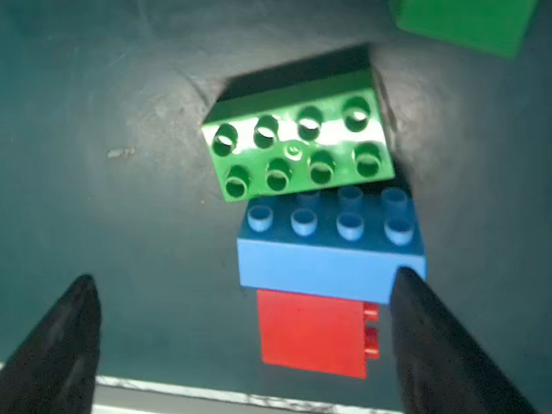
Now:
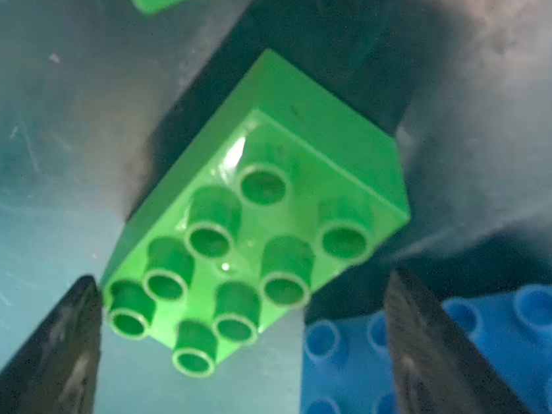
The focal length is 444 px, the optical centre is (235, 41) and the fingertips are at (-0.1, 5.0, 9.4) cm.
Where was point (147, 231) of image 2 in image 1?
[268, 113]
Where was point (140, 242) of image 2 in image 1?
[260, 116]
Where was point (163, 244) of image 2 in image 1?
[268, 119]
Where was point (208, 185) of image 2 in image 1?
[316, 107]
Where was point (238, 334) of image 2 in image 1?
[276, 186]
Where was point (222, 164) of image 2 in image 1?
[337, 105]
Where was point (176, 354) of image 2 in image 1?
[228, 180]
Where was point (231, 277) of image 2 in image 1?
[291, 161]
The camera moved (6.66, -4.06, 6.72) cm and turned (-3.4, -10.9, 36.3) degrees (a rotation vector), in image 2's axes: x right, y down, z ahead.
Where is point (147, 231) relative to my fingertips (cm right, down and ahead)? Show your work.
Match in image 1: (268, 113)
Lens distortion: small
With the camera's turn undone = (268, 113) rotated by (3.4, 10.9, -36.3) degrees = (379, 29)
Shift in x = 379 − 147 = 232 px
Pixels from centre = 379 − 235 = 144 px
Depth = (focal length × move right − pixels from centre × move ahead) ÷ shift = (444 × 6.66 − 144 × 6.72) ÷ 232 = (2957.04 − 967.68) ÷ 232 = 1989.36 ÷ 232 = 8.6 cm
Right of the camera ≈ -1.7 cm
Down from the camera ≈ 3.4 cm
From the fingertips = (right, down, depth) − fingertips = (-1.7, 3.4, 8.6) − (-0.1, 5.0, 9.4) = (-1.6, -1.6, -0.8) cm
Between the fingers? no
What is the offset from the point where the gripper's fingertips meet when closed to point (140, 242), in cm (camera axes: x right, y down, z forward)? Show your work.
Match in image 1: (260, 116)
Lens distortion: small
With the camera's turn undone = (260, 116) rotated by (3.4, 10.9, -36.3) degrees = (374, 36)
Shift in x = 374 − 140 = 234 px
Pixels from centre = 374 − 235 = 139 px
Depth = (focal length × move right − pixels from centre × move ahead) ÷ shift = (444 × 6.66 − 139 × 6.72) ÷ 234 = (2957.04 − 934.08) ÷ 234 = 2022.96 ÷ 234 = 8.6 cm
Right of the camera ≈ -1.9 cm
Down from the camera ≈ 3.7 cm
From the fingertips = (right, down, depth) − fingertips = (-1.9, 3.7, 8.6) − (-0.1, 5.0, 9.4) = (-1.8, -1.3, -0.8) cm
Between the fingers? maybe
